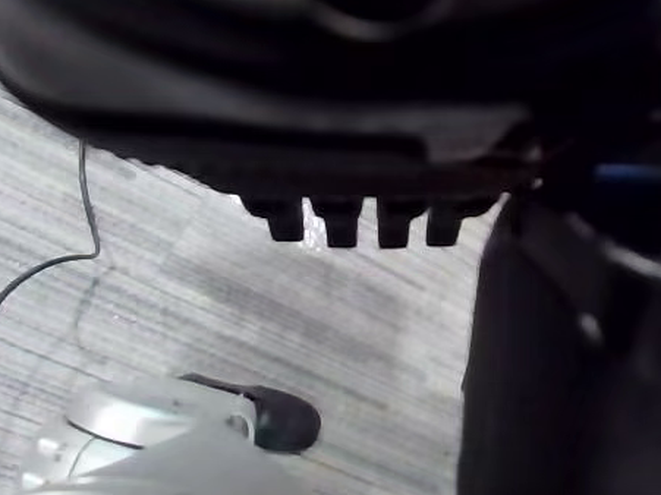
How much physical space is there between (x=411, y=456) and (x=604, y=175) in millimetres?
684

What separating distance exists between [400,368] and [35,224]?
520 millimetres

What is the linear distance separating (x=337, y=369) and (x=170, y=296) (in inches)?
9.77

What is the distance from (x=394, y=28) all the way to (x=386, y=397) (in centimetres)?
66.1

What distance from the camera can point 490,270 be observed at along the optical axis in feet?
0.192

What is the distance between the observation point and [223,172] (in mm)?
68

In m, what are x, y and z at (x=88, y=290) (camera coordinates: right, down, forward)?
(-0.287, 0.053, 0.548)

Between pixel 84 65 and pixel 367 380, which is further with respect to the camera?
pixel 367 380

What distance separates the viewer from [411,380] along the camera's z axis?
26.75 inches

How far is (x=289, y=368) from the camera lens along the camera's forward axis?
1.972 feet

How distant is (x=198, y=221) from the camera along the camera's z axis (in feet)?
1.999

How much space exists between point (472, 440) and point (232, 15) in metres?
0.058

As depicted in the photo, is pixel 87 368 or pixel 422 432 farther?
pixel 422 432

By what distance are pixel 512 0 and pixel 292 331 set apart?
59.6 cm

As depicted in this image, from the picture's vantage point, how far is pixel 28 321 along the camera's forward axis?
522mm

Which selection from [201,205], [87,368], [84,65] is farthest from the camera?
[201,205]

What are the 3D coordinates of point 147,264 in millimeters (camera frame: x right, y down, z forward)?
(-229, 23, 575)

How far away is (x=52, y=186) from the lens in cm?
56.7

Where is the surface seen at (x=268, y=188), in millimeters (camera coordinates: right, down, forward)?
(-10, -9, 74)

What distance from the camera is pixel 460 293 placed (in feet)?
2.558

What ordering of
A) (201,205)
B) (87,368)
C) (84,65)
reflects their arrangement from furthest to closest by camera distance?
(201,205), (87,368), (84,65)

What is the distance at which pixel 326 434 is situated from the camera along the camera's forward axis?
0.598 metres

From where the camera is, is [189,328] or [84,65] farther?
[189,328]
